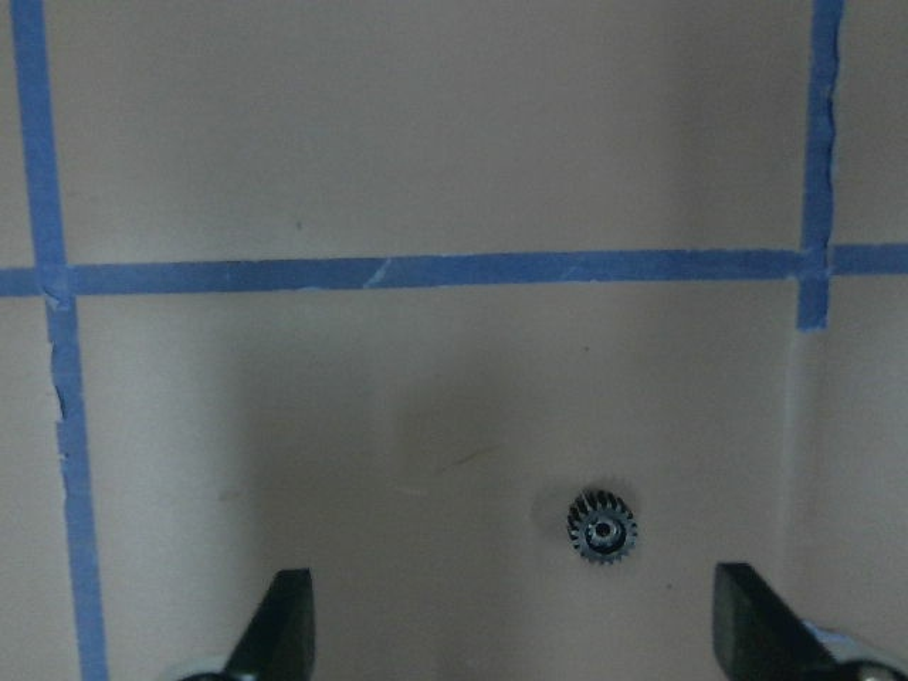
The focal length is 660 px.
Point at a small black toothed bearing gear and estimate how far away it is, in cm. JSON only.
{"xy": [600, 518], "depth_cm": 21.7}
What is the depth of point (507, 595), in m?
0.225
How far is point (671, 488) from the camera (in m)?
0.219
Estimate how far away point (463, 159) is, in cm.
20.4
